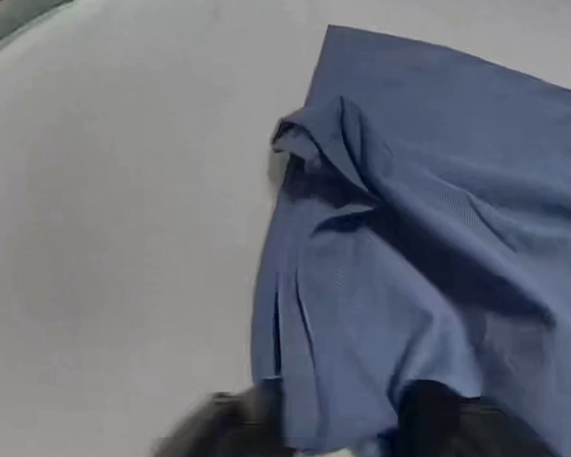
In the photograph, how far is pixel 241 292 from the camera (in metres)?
0.140

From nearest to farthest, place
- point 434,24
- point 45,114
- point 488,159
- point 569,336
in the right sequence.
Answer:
point 569,336 < point 488,159 < point 45,114 < point 434,24

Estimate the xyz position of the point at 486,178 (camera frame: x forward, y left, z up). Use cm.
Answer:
(17.1, -10.4, 2.7)

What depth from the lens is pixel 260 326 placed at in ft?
0.434

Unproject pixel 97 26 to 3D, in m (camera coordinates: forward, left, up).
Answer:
(0.302, 0.194, 0.194)

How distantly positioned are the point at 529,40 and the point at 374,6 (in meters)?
0.186

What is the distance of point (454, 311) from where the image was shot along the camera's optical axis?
0.141 m

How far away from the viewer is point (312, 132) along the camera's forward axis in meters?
0.185

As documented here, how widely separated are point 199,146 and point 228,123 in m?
0.024

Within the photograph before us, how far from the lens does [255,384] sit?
11.9 centimetres

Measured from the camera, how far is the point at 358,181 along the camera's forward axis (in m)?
0.173

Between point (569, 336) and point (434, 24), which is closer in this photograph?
point (569, 336)

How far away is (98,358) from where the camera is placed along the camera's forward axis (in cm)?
12.5

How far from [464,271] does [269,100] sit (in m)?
0.148

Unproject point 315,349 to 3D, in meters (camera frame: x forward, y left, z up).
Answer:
(0.133, -0.010, -0.045)

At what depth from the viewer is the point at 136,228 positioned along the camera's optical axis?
0.522 ft

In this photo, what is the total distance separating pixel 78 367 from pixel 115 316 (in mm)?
25

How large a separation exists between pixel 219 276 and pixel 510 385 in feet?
0.412

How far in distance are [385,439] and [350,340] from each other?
0.041 metres

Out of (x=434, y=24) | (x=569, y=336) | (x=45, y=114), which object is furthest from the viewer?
(x=434, y=24)

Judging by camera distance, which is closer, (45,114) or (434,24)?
(45,114)

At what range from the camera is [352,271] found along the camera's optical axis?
0.508 ft

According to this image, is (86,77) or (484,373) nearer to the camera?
(484,373)
